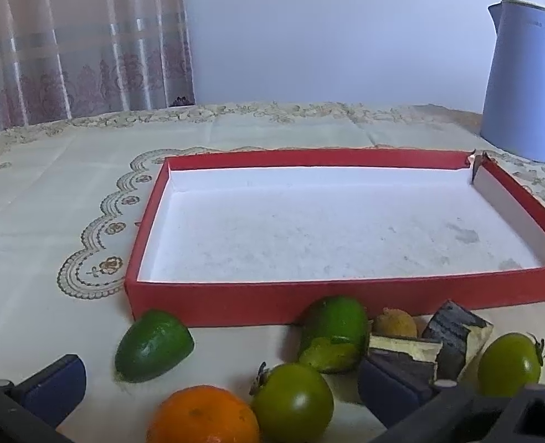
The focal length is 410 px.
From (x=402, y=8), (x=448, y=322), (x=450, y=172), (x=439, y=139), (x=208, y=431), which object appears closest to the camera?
(x=208, y=431)

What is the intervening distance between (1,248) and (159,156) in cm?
21.9

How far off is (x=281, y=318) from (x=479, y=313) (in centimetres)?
12.8

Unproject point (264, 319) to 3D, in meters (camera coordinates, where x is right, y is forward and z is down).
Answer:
(-0.004, 0.220, 0.053)

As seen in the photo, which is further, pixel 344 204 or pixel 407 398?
pixel 344 204

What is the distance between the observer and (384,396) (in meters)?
0.113

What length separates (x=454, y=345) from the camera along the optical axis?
18.0 cm

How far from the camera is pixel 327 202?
351mm

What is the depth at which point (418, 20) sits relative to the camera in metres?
1.005

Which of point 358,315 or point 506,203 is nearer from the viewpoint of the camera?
point 358,315

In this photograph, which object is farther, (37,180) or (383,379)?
(37,180)

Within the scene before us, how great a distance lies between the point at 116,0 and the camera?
1026mm

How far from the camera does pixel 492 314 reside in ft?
0.764

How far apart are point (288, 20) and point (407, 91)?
400mm

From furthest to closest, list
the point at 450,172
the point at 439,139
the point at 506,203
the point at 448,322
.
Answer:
1. the point at 439,139
2. the point at 450,172
3. the point at 506,203
4. the point at 448,322

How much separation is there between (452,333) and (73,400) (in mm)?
168

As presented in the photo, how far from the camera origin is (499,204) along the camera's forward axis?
1.142ft

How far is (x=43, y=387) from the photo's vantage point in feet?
0.313

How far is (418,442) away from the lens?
2.68 inches

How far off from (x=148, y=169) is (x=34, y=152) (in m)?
0.212

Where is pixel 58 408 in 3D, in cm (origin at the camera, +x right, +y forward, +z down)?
(-6.3, 10.2, 5.5)

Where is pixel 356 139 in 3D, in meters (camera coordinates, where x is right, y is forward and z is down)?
(0.107, 0.511, -0.104)

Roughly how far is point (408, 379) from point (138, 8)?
1.285 meters
